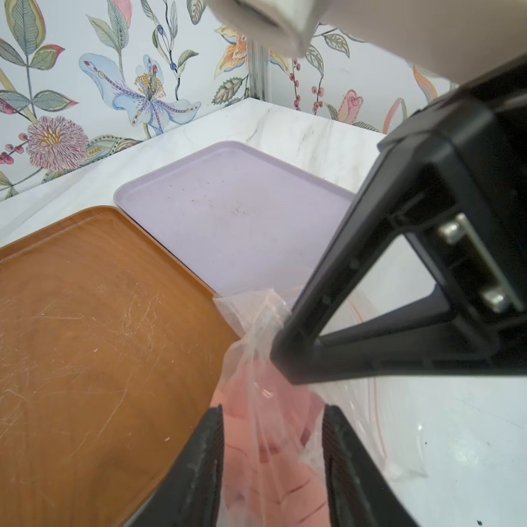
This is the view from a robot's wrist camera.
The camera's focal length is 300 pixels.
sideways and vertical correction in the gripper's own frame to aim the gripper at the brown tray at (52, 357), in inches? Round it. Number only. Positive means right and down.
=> -7, 4
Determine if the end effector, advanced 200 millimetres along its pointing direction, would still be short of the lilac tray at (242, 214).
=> Yes.
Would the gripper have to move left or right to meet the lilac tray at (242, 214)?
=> left
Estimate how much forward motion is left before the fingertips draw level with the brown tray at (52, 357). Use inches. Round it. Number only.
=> 5
